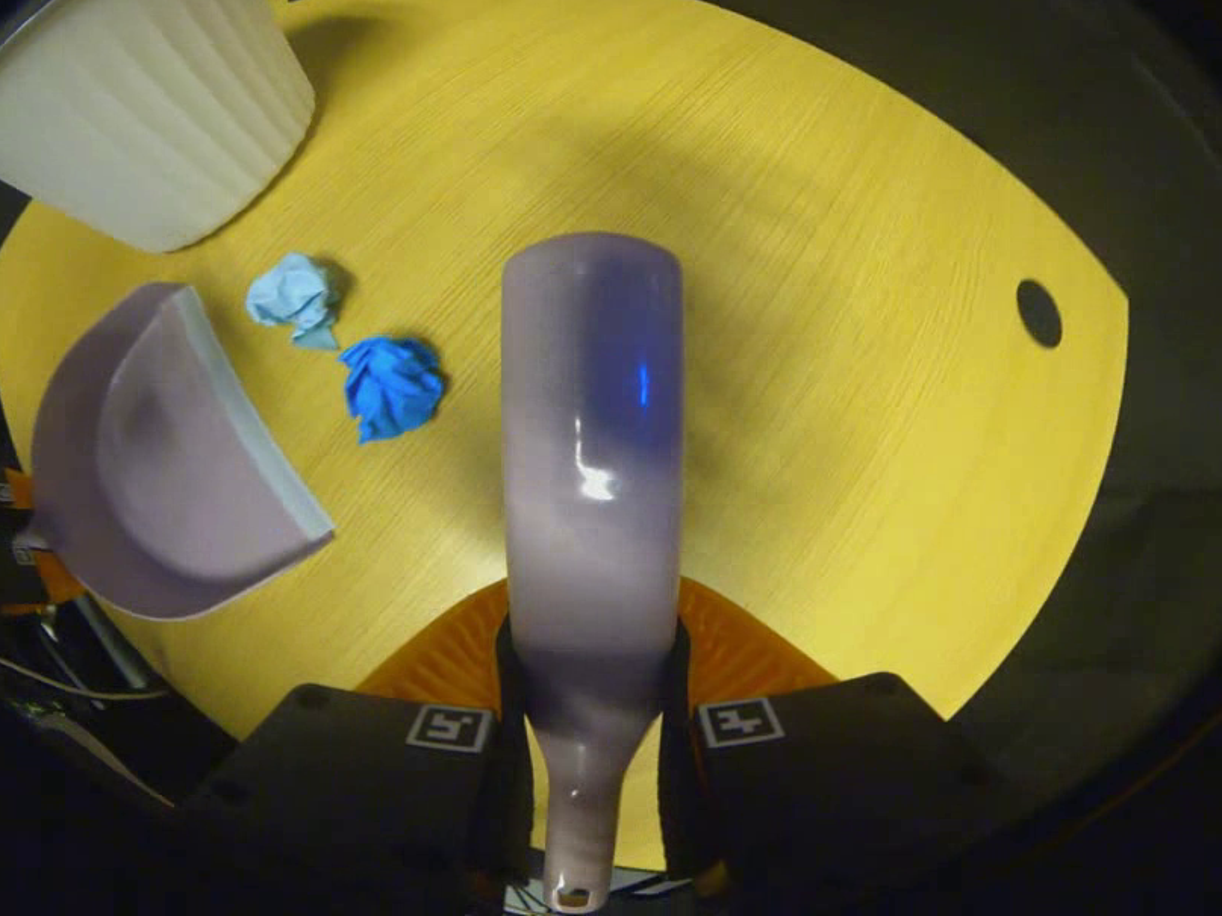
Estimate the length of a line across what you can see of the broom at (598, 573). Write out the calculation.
Actual span ≈ 3.5 cm
Edge pixels: (508, 573), (679, 573)
Span in pixels = 679 - 508 = 171 px
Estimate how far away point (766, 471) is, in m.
0.196
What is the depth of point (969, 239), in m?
0.200
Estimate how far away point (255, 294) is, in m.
0.194
